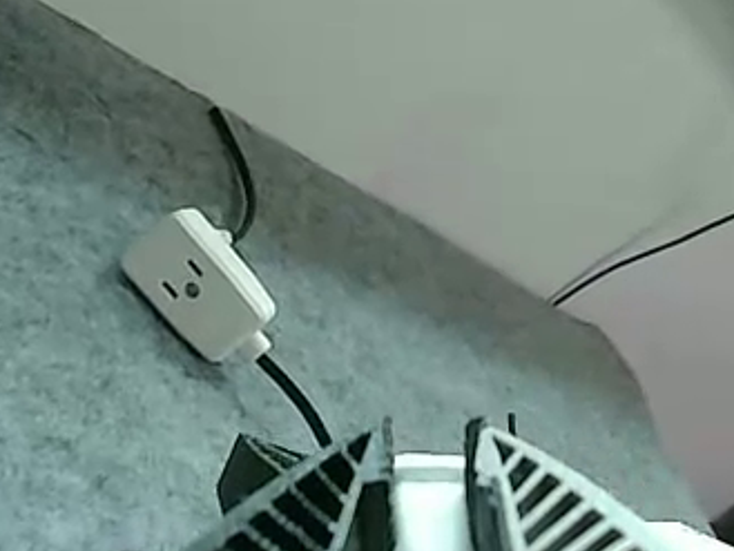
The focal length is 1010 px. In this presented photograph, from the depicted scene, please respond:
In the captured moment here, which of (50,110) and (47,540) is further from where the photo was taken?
(50,110)

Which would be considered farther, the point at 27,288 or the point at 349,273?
the point at 349,273

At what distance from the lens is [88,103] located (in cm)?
34.8

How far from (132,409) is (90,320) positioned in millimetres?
29

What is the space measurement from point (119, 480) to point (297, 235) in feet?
0.554

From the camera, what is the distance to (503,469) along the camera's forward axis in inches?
4.61

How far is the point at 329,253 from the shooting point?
1.353 ft

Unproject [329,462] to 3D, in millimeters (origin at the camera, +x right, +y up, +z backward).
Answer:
(-5, -23, -121)

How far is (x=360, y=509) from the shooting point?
0.117m

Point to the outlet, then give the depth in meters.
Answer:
(199,282), 0.303 meters

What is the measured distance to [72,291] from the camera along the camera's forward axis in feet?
0.927

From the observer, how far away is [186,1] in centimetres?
46.0

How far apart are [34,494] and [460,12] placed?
0.348 m

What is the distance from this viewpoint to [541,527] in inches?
4.12

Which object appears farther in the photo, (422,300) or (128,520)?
(422,300)

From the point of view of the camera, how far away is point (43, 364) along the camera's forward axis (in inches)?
10.14

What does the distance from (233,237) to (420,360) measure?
98mm

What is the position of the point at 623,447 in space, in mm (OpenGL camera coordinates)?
(136, -91, -523)
